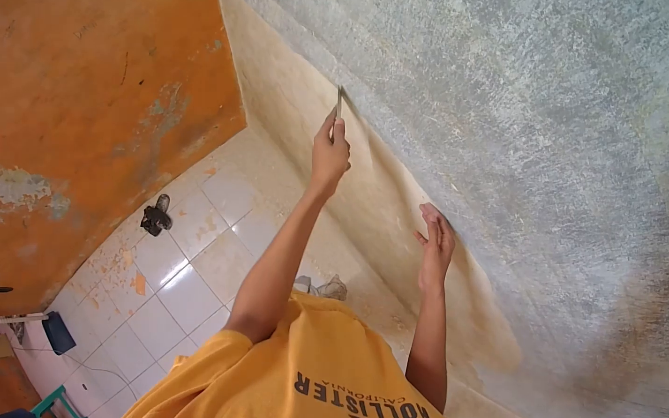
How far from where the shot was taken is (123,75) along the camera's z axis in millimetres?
669

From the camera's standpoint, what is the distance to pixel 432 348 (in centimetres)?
43.8

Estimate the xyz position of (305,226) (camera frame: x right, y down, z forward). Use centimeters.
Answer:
(-4.5, 2.7, 44.8)

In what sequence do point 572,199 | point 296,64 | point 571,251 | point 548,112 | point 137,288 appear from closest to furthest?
point 548,112, point 572,199, point 571,251, point 296,64, point 137,288

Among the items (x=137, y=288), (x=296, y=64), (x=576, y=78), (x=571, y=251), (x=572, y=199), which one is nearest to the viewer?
(x=576, y=78)

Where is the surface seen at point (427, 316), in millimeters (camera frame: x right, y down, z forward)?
(163, 190, 465)

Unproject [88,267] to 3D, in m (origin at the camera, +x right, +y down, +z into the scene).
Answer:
(-1.605, 0.396, 1.342)

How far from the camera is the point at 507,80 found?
0.788ft

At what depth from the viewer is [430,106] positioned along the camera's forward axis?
0.374 metres

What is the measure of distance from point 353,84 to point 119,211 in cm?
152.5

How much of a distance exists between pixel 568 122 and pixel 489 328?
2.167 feet

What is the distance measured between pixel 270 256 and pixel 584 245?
443mm

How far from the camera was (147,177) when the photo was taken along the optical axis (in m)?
1.303

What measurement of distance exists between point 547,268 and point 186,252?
5.297ft

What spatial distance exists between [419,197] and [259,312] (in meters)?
0.380

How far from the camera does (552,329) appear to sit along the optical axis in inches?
15.68

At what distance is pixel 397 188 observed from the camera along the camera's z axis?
64.6 centimetres

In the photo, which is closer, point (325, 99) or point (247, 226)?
point (325, 99)

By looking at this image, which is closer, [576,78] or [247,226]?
[576,78]

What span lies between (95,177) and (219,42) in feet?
2.560

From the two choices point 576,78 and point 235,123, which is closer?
point 576,78

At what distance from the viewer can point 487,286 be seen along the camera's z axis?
0.551m

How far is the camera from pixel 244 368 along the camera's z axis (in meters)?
0.274
